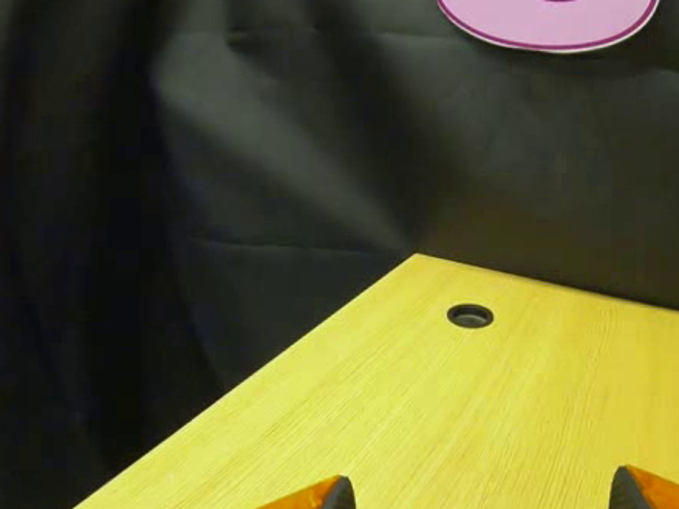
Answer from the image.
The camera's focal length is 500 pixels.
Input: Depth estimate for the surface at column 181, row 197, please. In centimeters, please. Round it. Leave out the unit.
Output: 80
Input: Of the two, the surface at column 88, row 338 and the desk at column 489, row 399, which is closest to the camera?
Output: desk at column 489, row 399
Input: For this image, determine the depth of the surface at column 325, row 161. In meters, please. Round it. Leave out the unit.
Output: 0.71
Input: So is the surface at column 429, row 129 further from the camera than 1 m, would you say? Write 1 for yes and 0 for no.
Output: 0
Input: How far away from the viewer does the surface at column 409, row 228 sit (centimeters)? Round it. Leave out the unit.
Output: 72
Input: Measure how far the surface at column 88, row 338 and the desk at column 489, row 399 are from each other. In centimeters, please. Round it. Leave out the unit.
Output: 61
